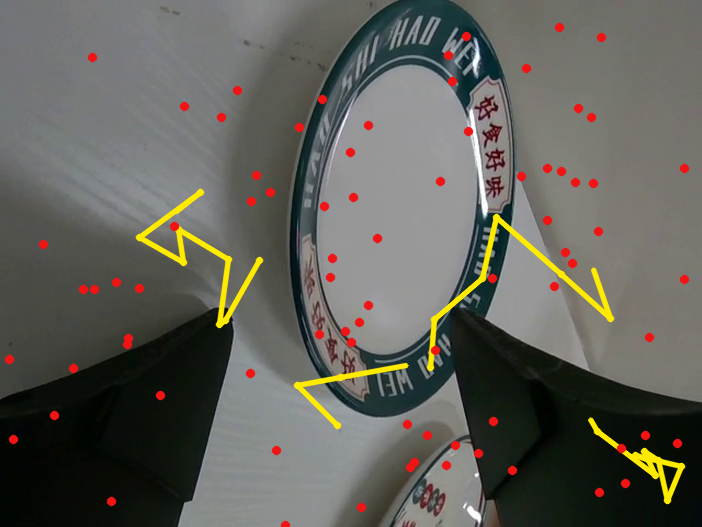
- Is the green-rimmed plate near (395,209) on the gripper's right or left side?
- right
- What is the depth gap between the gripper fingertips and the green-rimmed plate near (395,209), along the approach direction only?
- ~3.2 inches
